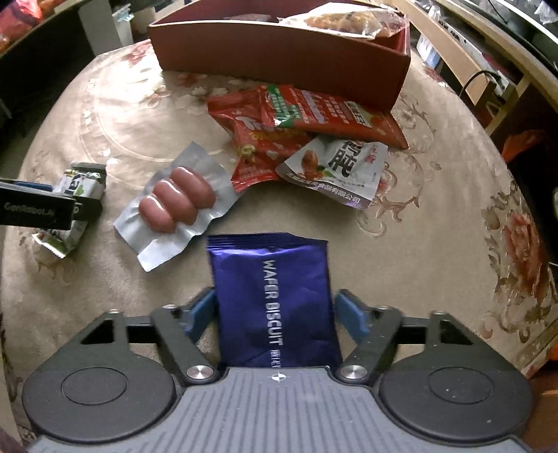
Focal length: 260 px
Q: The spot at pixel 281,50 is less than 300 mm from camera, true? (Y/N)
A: Y
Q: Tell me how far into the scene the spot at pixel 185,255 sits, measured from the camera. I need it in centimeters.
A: 16.5 cm
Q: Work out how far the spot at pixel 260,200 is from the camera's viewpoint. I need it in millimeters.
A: 182 mm
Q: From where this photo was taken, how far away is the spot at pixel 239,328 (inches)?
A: 4.8 in
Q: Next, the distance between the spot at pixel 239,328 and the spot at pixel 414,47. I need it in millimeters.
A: 976 mm
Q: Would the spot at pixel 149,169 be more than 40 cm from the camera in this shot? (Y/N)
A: N
